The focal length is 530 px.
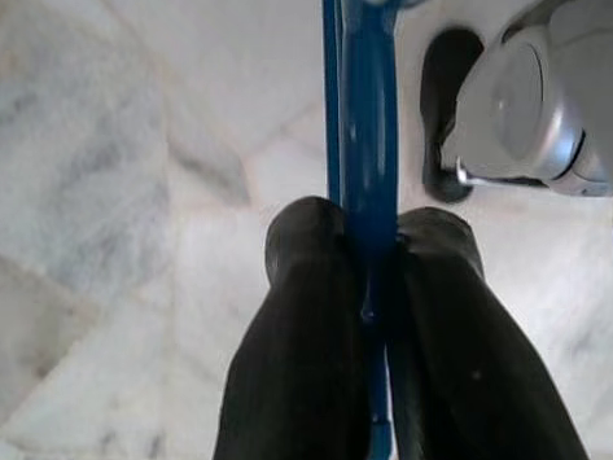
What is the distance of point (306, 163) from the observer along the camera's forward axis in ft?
2.008

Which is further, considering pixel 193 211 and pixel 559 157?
pixel 193 211

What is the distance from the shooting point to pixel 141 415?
745 mm

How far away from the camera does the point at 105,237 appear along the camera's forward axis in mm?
669

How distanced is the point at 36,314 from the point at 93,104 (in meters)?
0.295

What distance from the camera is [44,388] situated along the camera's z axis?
748 millimetres

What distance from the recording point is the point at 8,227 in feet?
2.225

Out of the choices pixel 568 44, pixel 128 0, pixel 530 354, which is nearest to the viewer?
pixel 530 354

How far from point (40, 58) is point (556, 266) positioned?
2.126 feet

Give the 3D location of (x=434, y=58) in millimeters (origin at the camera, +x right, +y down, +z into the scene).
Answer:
(133, -178, 537)

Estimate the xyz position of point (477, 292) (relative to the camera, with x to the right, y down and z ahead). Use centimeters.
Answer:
(2.3, 0.8, 7.1)

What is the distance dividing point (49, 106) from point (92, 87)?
0.060 meters

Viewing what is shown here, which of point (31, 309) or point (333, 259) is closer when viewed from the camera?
point (333, 259)

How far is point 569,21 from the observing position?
0.221 metres

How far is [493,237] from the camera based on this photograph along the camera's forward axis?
0.612m

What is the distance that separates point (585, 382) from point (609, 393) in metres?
0.036

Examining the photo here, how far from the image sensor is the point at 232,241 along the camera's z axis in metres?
0.652

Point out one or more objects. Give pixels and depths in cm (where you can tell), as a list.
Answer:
- pale marble floor [75,126]: 62.8 cm
- blue hanger [362,90]
